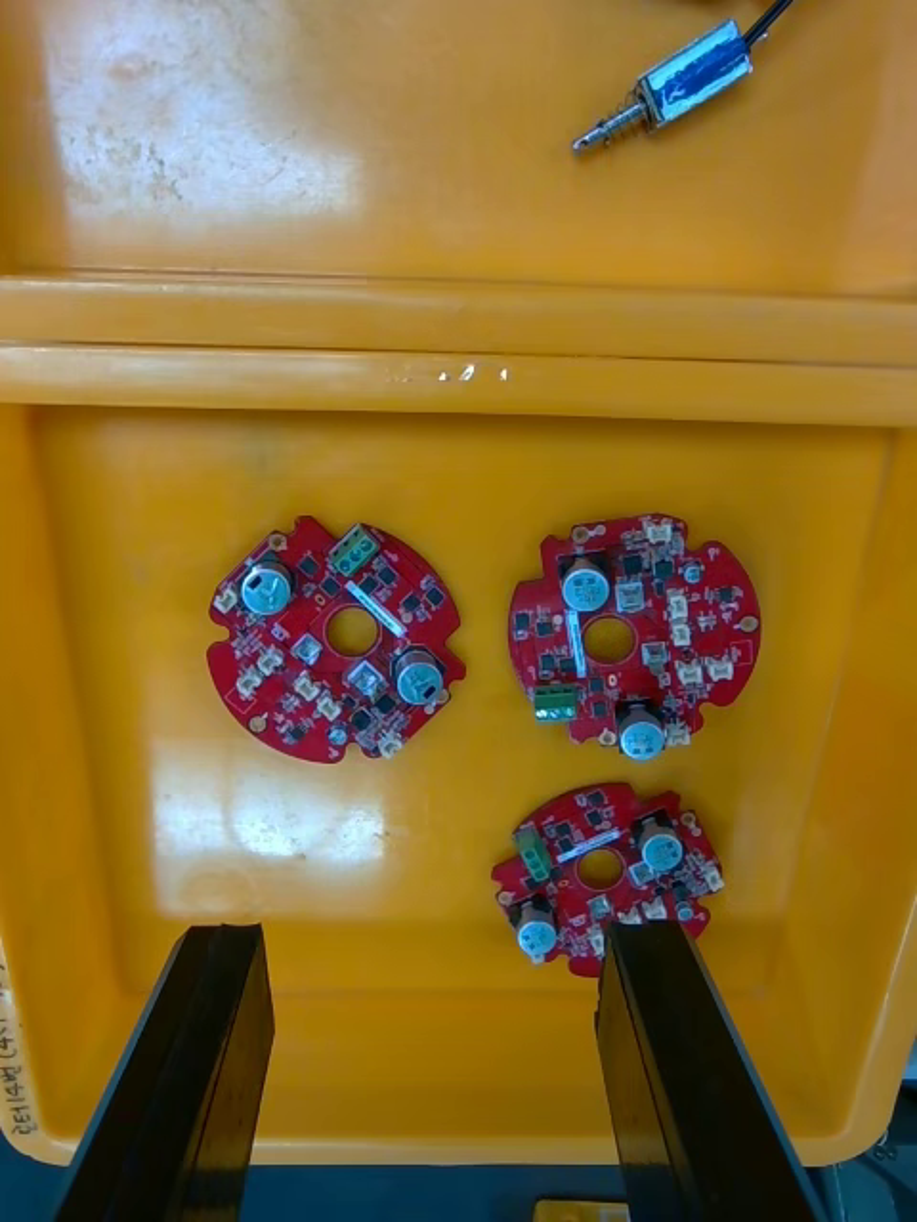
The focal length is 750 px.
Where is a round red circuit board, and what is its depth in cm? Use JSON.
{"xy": [692, 631], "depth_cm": 27.3}
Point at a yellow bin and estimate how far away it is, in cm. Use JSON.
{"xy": [402, 239], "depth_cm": 24.0}
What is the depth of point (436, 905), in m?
0.33
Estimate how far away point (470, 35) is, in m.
0.22
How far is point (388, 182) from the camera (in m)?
0.23
